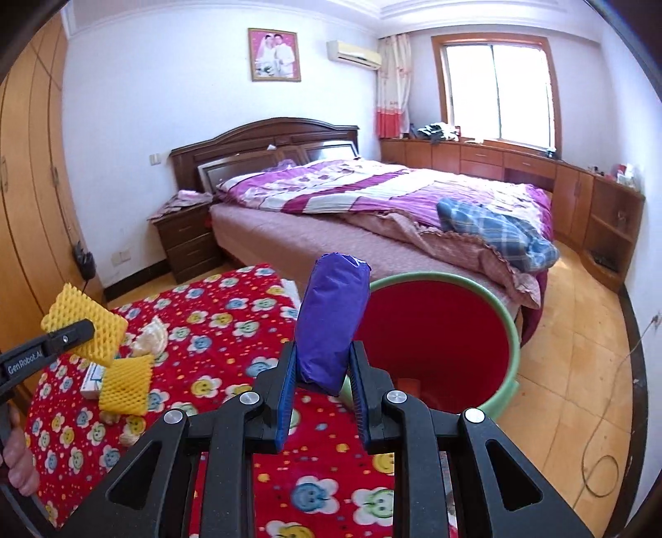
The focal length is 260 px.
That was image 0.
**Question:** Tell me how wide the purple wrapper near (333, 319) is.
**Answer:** The physical width of the purple wrapper near (333, 319) comes out to 29mm.

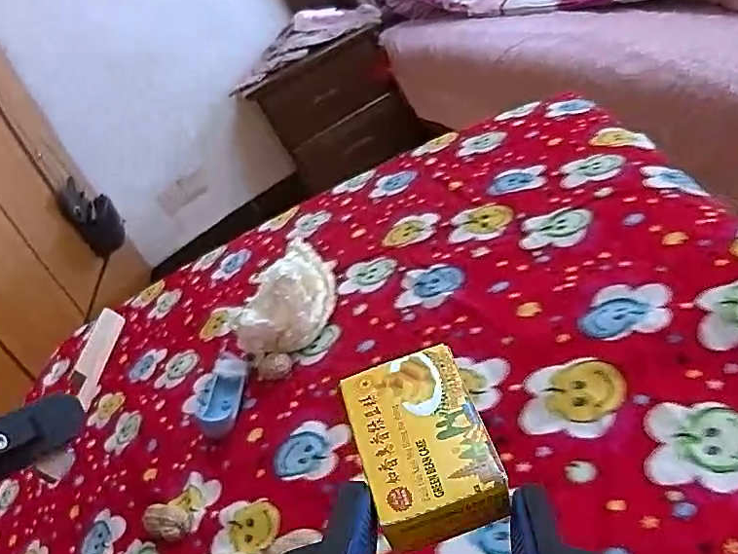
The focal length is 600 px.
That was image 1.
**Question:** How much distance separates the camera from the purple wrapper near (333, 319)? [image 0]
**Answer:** Looking through the camera, the purple wrapper near (333, 319) is about 120mm away.

